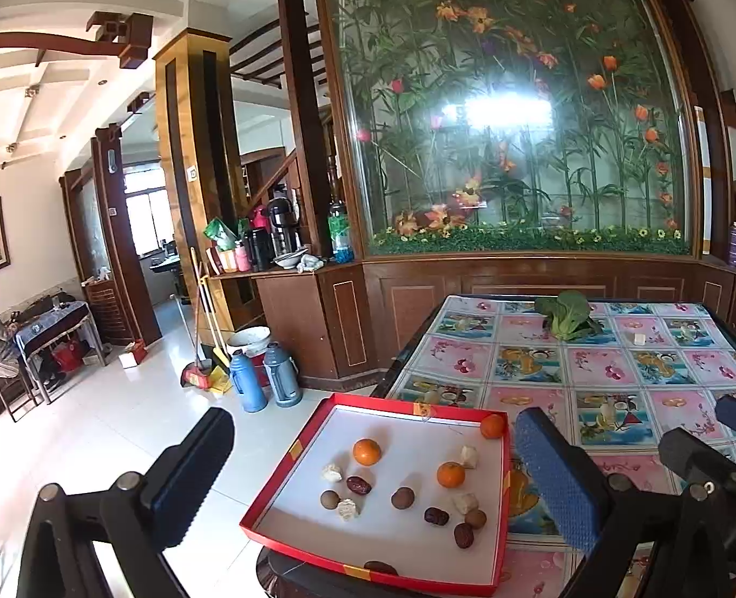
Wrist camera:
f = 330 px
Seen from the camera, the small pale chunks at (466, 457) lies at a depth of 34.9 centimeters.
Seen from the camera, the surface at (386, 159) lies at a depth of 155.9 centimeters.
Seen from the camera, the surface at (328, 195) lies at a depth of 177.3 centimeters.
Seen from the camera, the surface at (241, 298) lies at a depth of 219.3 centimeters.
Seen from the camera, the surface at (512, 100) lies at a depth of 123.2 centimeters.
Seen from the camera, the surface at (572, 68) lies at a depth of 103.5 centimeters.
